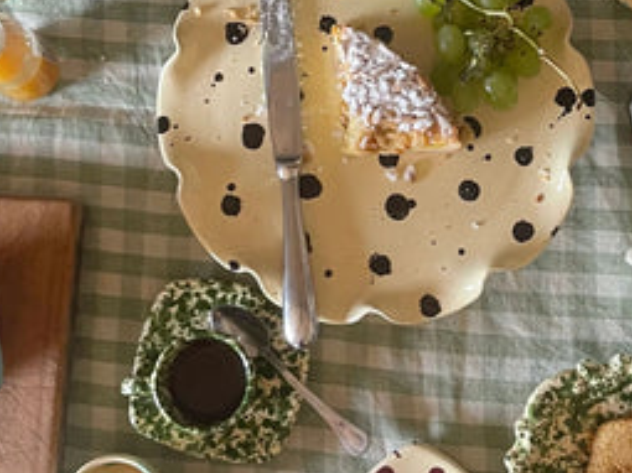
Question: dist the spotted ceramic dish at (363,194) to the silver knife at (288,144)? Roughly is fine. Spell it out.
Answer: Two inches

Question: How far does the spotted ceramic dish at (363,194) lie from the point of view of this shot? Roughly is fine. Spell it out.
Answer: Forty-one inches

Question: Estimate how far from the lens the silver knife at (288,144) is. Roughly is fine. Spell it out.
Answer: Forty inches

